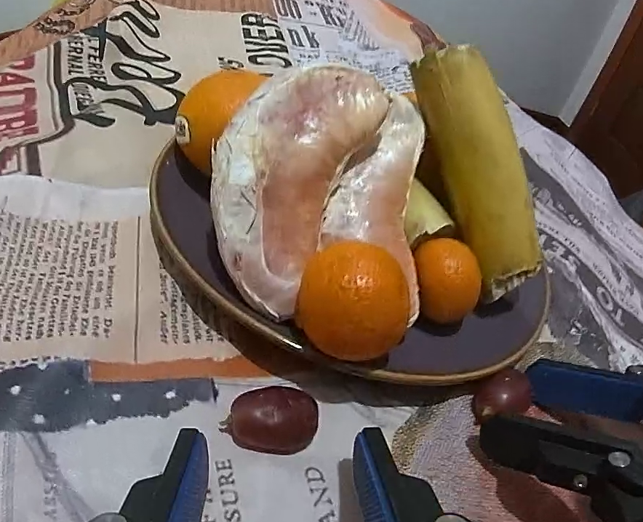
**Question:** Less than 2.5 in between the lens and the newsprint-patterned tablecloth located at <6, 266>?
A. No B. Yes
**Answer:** A

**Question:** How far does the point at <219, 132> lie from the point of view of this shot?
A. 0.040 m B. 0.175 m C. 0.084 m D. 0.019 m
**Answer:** B

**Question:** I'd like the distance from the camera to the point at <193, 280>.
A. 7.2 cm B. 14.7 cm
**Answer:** B

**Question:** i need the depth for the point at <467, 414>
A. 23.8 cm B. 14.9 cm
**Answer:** B

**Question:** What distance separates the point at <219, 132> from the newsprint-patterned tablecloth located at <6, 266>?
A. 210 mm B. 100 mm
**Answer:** B

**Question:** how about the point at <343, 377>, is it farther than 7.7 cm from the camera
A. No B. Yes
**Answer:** B

